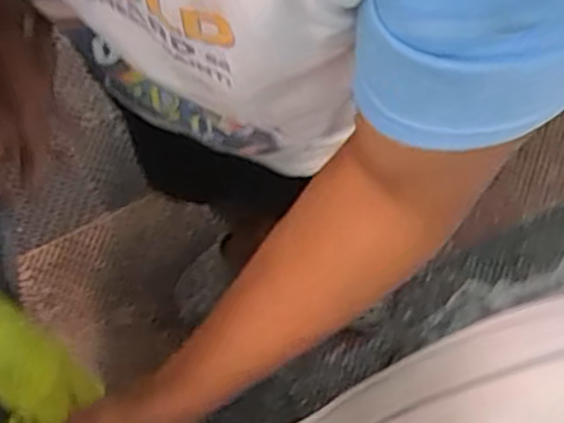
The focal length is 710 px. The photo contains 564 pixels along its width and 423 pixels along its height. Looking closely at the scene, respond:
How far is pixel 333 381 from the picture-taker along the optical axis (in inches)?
56.23

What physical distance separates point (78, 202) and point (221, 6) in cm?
130.5

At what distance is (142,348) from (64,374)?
3.003 feet

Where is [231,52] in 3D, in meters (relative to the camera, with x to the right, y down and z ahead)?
(-0.022, -0.069, 0.318)

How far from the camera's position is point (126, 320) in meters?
1.46

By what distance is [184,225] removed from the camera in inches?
57.93

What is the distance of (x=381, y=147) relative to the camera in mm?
386

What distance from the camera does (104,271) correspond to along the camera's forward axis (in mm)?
1495

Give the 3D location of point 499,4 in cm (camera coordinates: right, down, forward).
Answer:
(7.1, -6.7, 23.9)

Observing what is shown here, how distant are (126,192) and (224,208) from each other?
0.762 ft

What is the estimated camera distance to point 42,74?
625 millimetres

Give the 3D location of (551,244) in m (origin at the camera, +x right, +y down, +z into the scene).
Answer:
(0.563, 0.070, 1.495)

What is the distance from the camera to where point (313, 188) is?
17.62 inches

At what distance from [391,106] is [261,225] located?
44.15 inches

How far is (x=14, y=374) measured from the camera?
517mm

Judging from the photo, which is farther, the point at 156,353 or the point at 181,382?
the point at 156,353

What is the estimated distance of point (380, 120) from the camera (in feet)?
1.06

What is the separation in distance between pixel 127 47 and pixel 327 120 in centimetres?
13.0

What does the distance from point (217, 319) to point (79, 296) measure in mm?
1079
